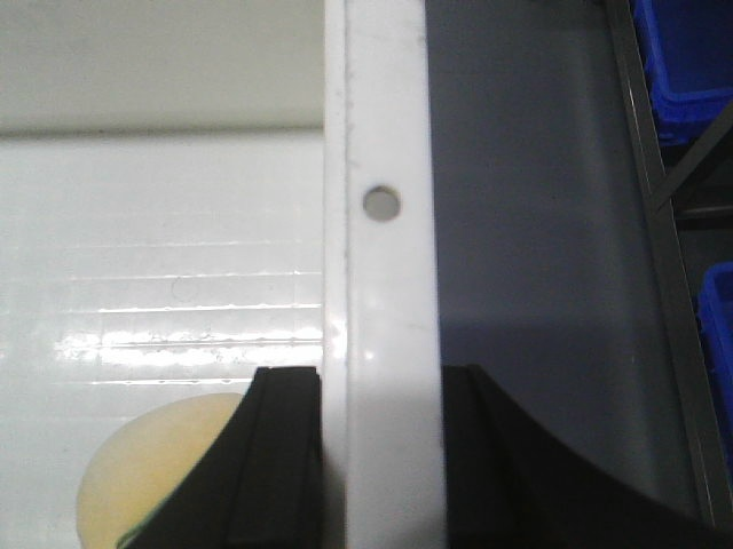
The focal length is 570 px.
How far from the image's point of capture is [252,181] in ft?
1.069

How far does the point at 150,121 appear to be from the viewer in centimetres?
32.7

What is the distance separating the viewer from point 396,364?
0.086 meters

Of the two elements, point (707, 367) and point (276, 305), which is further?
point (707, 367)

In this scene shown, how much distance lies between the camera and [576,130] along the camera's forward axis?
1.241 m

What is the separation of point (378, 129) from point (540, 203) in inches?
45.43

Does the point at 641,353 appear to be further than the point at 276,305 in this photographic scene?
Yes

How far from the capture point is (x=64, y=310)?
32.0 cm

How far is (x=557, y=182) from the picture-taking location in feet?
3.947

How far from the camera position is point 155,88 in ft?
0.958

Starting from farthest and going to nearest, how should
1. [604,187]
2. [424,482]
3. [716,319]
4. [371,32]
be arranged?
[604,187] > [716,319] > [371,32] > [424,482]

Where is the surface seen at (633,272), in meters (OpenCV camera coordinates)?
(0.537, 0.035, 1.141)

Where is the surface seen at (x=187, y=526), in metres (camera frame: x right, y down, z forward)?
(-0.021, 0.033, 0.069)

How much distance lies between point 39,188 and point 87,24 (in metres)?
0.135

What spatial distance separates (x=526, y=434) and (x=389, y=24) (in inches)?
2.87

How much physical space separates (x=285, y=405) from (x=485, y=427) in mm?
32

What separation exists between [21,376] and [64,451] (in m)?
0.051

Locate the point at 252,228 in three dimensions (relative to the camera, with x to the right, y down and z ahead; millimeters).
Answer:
(-64, -15, 320)

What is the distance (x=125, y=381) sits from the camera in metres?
0.305

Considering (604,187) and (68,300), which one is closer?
(68,300)

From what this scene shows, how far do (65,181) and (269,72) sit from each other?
153mm

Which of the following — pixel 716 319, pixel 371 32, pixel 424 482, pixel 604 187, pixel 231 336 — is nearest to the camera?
pixel 424 482

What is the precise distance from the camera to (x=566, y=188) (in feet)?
3.949
